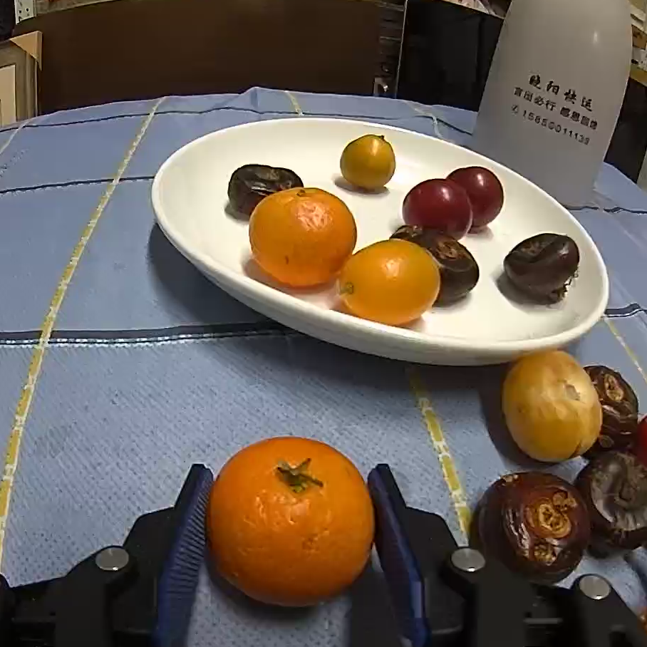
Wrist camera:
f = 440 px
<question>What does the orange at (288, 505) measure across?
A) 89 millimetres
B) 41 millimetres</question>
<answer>B) 41 millimetres</answer>
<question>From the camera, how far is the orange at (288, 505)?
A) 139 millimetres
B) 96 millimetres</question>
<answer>B) 96 millimetres</answer>
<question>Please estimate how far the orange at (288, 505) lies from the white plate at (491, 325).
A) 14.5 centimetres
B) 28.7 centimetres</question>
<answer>A) 14.5 centimetres</answer>
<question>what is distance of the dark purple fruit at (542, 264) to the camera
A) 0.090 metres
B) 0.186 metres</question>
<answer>B) 0.186 metres</answer>
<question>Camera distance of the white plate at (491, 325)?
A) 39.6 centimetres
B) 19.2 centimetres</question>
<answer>B) 19.2 centimetres</answer>
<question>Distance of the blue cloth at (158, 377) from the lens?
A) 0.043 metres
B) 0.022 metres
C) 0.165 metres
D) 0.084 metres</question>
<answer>C) 0.165 metres</answer>
